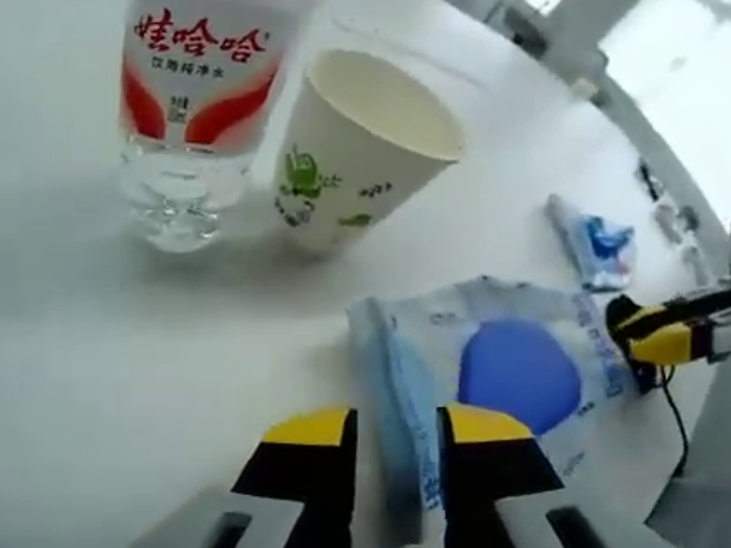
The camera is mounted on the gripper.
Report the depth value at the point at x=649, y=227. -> 612 mm.
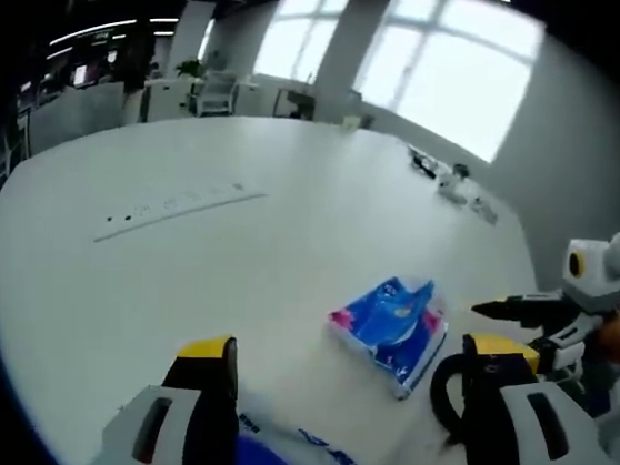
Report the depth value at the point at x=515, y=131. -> 1333 mm.
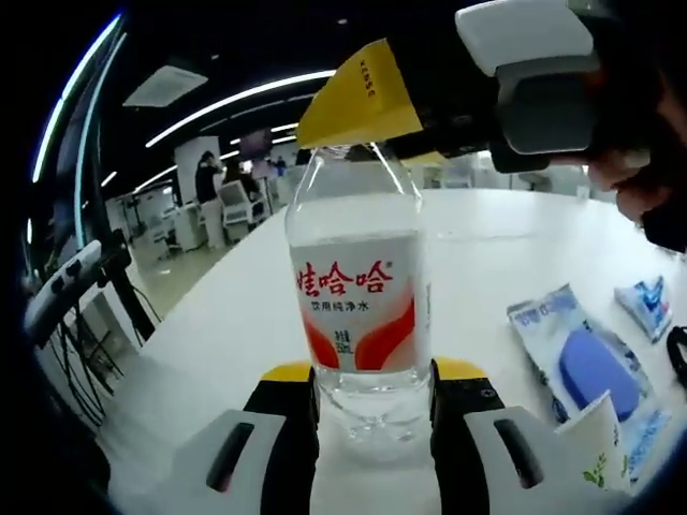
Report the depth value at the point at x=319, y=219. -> 75 mm.
